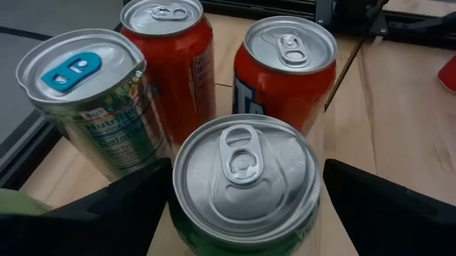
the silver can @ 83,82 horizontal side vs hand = left
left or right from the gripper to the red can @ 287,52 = right
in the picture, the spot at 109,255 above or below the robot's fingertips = below
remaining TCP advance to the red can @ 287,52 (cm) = 4
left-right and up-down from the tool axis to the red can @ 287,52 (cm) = 2 right, 5 up
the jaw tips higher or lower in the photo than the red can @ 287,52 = lower
